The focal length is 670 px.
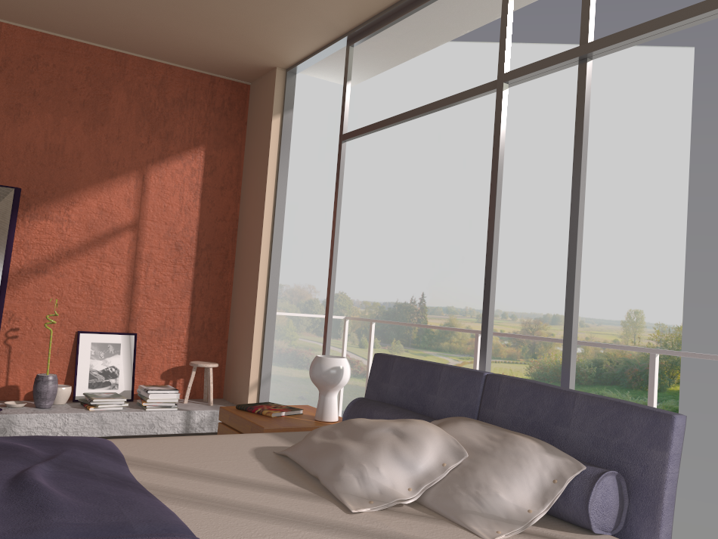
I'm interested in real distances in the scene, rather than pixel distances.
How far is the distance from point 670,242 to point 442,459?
21405mm

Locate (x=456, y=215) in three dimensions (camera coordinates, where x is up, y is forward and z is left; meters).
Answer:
(1.82, 22.29, -3.24)

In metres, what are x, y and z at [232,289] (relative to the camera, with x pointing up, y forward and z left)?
(-0.18, 6.09, 1.14)

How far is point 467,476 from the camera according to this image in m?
2.12

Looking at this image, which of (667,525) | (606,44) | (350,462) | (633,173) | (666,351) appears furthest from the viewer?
(633,173)

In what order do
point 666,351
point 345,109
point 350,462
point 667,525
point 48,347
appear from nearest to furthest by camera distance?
point 667,525 → point 350,462 → point 666,351 → point 345,109 → point 48,347

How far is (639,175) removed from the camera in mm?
21519

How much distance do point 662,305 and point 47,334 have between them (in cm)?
1996

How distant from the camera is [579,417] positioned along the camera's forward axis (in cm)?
227

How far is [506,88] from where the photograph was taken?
3398 mm

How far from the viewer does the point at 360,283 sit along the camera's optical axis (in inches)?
889

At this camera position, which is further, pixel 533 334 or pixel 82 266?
pixel 533 334

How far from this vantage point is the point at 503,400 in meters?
2.58

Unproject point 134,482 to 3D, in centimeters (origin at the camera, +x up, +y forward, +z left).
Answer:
(-68, 216, 72)

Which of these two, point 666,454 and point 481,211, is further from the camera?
point 481,211

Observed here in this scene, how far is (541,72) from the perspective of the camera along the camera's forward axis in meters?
3.20

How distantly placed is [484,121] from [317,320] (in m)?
8.73

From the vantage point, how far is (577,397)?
2.30 m

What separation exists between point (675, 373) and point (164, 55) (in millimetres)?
19903

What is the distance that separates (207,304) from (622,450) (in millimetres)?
4436

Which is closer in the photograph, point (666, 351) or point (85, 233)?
point (666, 351)

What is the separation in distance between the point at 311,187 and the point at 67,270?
17896mm

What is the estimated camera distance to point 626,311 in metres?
21.3
